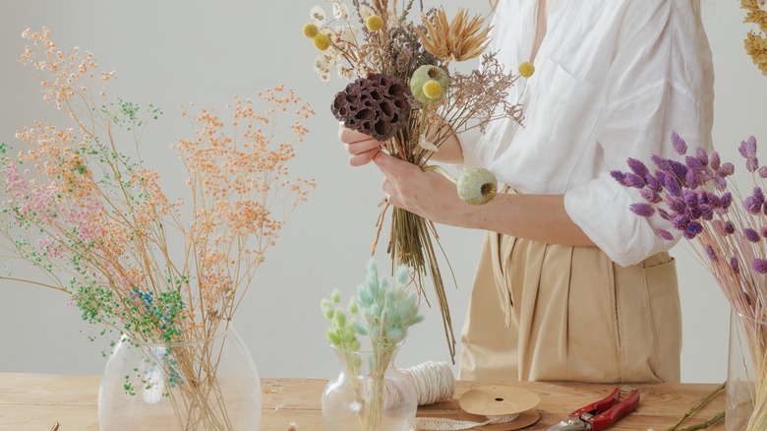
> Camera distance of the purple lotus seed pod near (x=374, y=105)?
74.2in
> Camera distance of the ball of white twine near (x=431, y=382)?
79.9in
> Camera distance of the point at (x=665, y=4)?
82.9in
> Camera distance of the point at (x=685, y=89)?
82.6in
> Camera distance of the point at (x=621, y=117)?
84.0in
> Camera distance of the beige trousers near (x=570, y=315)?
89.9in
